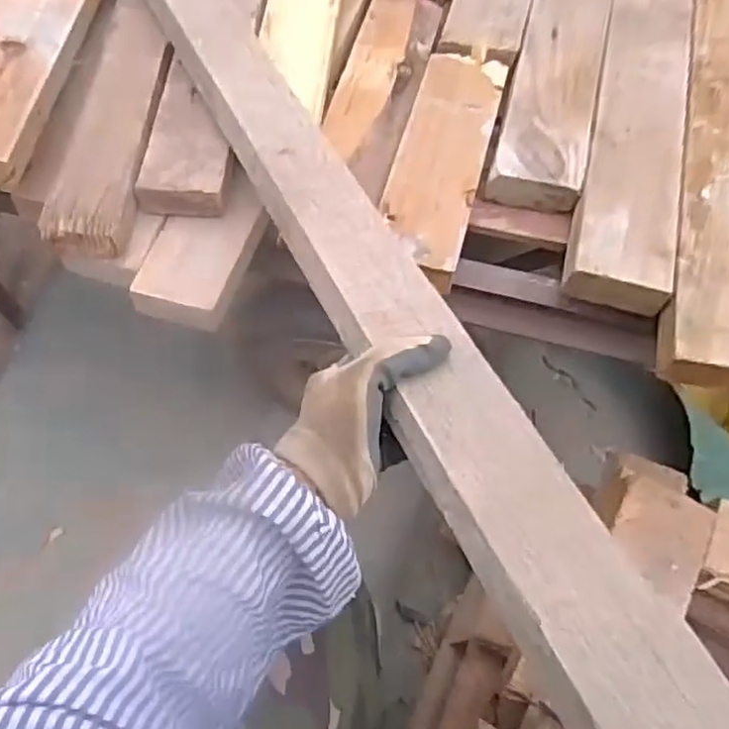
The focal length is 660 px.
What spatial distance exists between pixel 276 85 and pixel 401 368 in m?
0.345

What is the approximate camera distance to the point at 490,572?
0.431 metres

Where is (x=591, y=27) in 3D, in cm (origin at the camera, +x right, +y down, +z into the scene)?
(24.3, -37.8, 84.4)

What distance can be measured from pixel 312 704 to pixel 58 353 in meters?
0.717

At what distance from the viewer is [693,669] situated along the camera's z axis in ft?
1.333

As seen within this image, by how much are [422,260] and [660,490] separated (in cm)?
34.3

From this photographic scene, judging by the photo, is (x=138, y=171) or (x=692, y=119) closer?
(x=138, y=171)

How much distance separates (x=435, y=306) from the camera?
0.530m

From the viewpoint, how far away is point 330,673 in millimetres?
521

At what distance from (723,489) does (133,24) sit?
1.062 metres

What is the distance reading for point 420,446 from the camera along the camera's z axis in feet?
1.529

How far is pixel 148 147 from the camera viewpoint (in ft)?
2.169

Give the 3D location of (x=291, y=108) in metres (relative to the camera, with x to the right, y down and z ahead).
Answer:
(-0.074, -0.236, 0.629)

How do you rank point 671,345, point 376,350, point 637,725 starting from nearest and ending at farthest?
1. point 637,725
2. point 376,350
3. point 671,345

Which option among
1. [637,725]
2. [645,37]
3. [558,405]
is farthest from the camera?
[558,405]

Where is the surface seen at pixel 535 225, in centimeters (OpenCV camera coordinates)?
(16.7, -14.1, 74.9)

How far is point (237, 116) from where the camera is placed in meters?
0.596

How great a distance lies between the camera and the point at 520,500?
0.442m

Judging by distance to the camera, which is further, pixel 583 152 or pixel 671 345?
pixel 583 152

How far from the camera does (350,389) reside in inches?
17.63

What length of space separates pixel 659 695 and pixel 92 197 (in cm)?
58.0

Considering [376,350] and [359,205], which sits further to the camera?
[359,205]

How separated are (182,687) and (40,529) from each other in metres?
0.729
